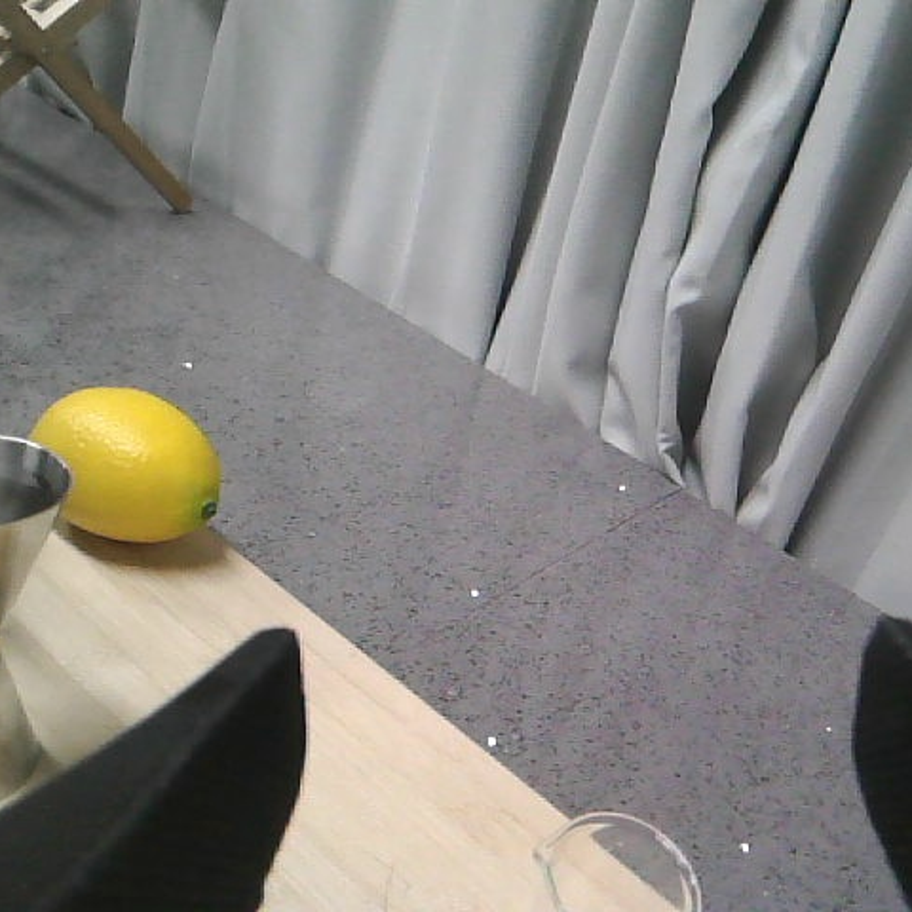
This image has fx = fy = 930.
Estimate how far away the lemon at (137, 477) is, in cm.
41.7
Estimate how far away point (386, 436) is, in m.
0.627
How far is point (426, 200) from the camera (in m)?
0.764
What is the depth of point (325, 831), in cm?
33.4
